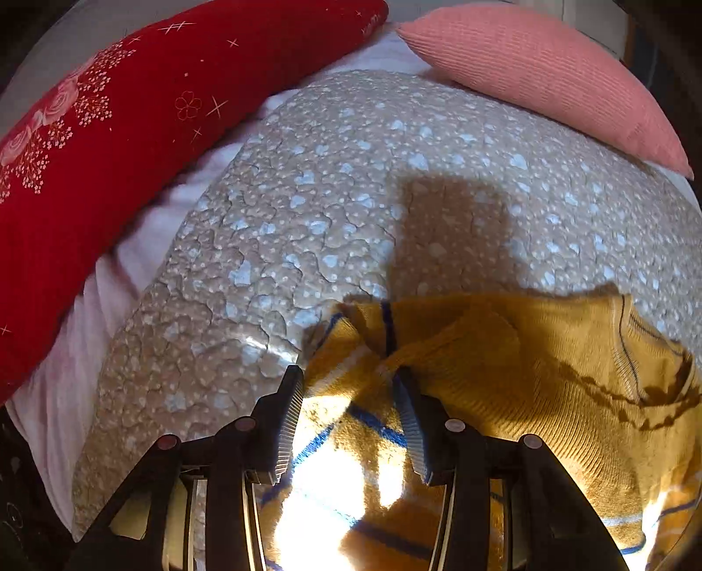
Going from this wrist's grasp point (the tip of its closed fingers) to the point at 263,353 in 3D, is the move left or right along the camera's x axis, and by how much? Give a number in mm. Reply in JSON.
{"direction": "left", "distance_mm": 48}

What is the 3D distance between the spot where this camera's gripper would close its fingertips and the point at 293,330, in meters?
0.043

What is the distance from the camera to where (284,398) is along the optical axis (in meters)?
0.089

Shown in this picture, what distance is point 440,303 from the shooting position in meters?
0.128

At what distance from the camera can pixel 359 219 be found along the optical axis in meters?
0.179

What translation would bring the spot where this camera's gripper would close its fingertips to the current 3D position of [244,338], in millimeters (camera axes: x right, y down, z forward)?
(-61, -15, 22)

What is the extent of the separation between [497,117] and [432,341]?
269 mm

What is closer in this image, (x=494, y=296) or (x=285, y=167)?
(x=494, y=296)

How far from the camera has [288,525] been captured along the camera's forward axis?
0.334ft

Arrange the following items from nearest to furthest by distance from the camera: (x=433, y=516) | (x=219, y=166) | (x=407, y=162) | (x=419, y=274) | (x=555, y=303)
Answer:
(x=433, y=516) → (x=555, y=303) → (x=419, y=274) → (x=407, y=162) → (x=219, y=166)

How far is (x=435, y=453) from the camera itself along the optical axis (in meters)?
0.064

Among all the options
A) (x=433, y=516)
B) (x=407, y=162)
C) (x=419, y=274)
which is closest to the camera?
(x=433, y=516)

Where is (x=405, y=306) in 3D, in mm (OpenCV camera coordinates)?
(30, 2, 133)

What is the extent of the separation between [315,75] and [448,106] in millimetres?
241

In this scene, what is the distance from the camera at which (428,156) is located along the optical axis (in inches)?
7.60

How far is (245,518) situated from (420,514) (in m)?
0.087

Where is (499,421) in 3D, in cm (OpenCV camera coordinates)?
(6.6, 5.1, 9.4)

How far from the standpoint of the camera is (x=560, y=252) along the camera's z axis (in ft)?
0.482

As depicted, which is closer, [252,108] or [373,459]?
[373,459]

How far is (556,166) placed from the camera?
0.173 m

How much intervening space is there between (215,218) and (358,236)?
4.76 inches

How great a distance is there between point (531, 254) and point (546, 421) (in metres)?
0.112

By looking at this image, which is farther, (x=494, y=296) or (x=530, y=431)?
(x=494, y=296)

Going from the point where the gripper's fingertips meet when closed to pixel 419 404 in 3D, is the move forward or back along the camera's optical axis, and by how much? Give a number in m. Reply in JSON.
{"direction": "back", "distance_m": 0.045}

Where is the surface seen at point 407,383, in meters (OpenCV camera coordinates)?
(0.023, 0.030, 0.096)

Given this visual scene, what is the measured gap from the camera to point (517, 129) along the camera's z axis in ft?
0.647

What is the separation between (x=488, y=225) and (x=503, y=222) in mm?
14
